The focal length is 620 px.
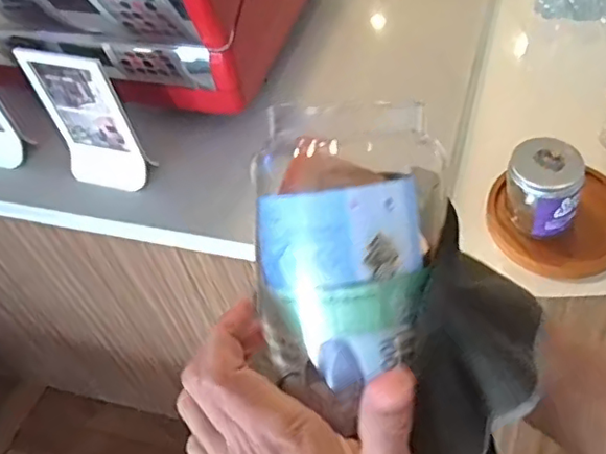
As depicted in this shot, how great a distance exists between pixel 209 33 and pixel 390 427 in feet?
2.005

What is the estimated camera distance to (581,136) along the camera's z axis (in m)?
0.891

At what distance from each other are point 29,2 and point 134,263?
16.13 inches

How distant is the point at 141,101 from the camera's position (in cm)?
86.4

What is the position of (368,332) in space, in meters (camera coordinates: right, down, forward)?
(0.030, 0.046, 0.279)

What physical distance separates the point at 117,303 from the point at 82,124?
0.427 metres

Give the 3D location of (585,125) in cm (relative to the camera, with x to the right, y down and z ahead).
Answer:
(44.3, -15.8, 90.7)

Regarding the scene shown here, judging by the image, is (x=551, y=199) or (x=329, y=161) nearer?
(x=329, y=161)

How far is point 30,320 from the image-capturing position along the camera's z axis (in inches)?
54.54

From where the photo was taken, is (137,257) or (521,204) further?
(137,257)

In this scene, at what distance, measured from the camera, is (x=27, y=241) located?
110.5 cm

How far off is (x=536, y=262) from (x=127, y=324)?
2.605ft

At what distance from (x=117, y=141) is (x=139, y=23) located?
0.191 meters

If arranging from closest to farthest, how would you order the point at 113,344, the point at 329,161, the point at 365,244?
1. the point at 365,244
2. the point at 329,161
3. the point at 113,344

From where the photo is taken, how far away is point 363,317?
0.277 meters

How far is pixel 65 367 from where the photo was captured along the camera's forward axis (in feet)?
5.166

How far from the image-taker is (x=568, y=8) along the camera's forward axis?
1.038 m

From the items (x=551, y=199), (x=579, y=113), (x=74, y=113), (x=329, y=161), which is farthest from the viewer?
(x=579, y=113)

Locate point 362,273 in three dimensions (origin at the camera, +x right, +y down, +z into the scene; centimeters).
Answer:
(2.7, 2.0, 27.5)

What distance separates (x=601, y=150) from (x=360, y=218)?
717mm

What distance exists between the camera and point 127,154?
34.08 inches

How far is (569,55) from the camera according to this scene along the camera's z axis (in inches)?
40.26
